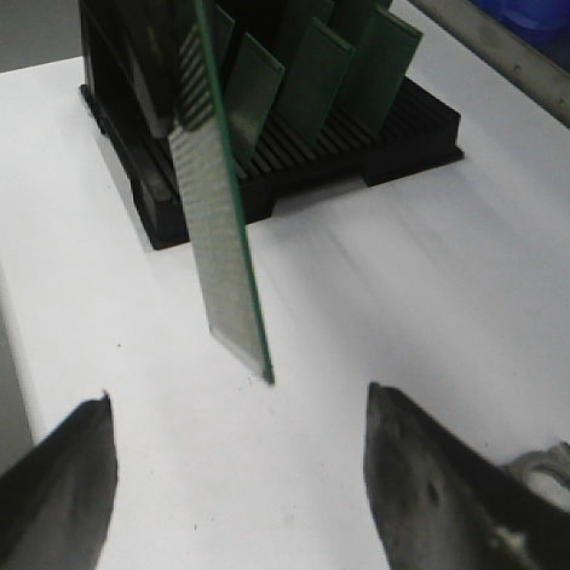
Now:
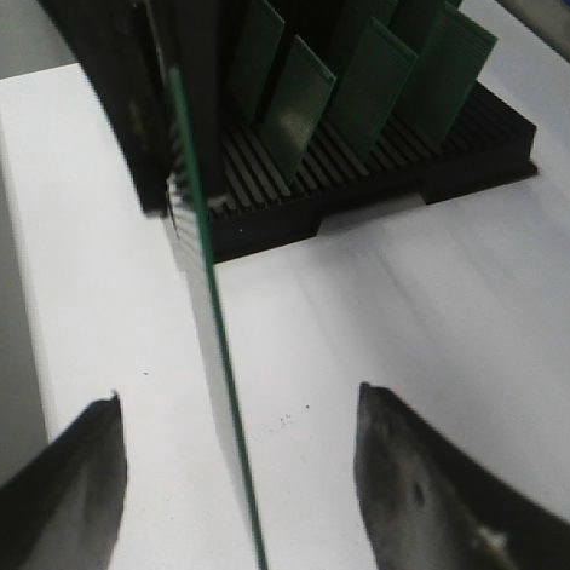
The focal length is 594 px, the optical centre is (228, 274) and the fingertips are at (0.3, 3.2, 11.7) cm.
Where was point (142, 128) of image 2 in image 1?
[157, 48]
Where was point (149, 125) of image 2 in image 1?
[163, 45]
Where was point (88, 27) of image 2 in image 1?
out of view
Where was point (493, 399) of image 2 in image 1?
[437, 351]
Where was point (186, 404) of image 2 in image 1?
[160, 371]
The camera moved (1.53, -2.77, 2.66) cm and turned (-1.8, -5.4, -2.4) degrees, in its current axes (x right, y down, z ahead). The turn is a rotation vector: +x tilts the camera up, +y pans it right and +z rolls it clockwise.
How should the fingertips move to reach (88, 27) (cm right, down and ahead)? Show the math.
In image 1: out of view, so can't triangulate
Depth: about 10.8 cm
Right of the camera = (x - centre x) * depth / focal length = (88 - 228) * 10.8 / 594 = -2.5 cm
Down from the camera = (y - centre y) * depth / focal length = (27 - 274) * 10.8 / 594 = -4.5 cm
Offset = (right, down, depth) - fingertips = (-2.5, -4.5, 10.8) - (0.3, 3.2, 11.7) = (-2.8, -7.7, -0.9) cm
Would closing now pinch that exact spot? no
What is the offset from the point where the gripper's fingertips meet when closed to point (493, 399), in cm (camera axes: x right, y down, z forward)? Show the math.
In image 1: (437, 351)
Lens distortion: small
Without the rotation = (437, 351) rotated by (1.8, 5.4, 2.4) degrees = (498, 345)
Disparity in y = 345 - 399 = -54 px
Pixels from centre = 345 - 274 = 71 px
Depth = (focal length * move down - pixels from centre * move ahead) / disparity = (594 * (-2.77) - 71 * 2.66) / (-54) = (-1645.38 - 188.86) / (-54) = -1834.24 / (-54) = 34.0 cm
Right of the camera: about 15.0 cm
Down from the camera: about 7.1 cm
Offset = (right, down, depth) - fingertips = (15.0, 7.1, 34.0) - (0.3, 3.2, 11.7) = (14.7, 3.9, 22.3) cm
Would closing now pinch that exact spot? no
